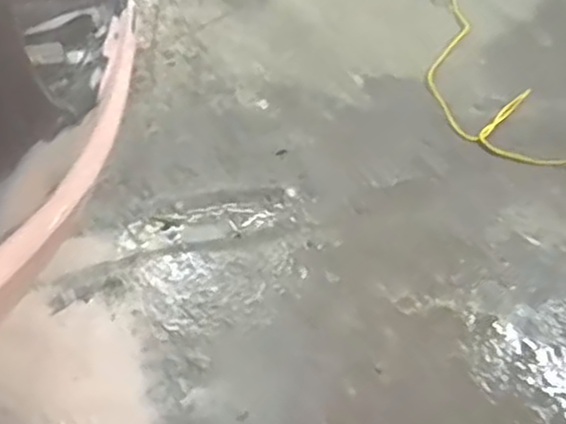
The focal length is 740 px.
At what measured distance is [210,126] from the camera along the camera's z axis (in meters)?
1.414

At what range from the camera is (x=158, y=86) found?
1.530 m

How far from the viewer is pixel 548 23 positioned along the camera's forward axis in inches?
65.03

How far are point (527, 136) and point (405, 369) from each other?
1.956ft

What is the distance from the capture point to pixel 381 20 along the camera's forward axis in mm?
1697

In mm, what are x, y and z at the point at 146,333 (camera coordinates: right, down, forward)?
(-196, 178, 1107)

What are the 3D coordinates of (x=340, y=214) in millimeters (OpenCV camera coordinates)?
(100, 5, 1287)

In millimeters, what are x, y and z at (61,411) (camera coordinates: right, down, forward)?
(-290, 265, 1020)

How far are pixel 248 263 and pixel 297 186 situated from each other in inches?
8.26

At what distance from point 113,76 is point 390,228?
0.810m

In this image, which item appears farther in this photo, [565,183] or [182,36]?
[182,36]

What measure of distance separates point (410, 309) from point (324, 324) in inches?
5.36

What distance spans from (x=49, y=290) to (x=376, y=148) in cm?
62.4

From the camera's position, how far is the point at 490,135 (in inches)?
54.59

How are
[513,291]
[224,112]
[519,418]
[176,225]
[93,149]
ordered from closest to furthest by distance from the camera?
[93,149]
[519,418]
[513,291]
[176,225]
[224,112]

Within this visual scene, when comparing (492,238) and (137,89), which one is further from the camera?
(137,89)

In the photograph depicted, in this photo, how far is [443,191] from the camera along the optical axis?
1327mm

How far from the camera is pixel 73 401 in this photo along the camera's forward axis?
1.032 meters

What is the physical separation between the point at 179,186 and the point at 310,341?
0.393 meters

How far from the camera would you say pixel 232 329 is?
109.5 centimetres

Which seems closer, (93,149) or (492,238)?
(93,149)

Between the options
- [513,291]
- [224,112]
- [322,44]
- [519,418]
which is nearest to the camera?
[519,418]

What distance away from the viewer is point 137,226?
1.254 metres
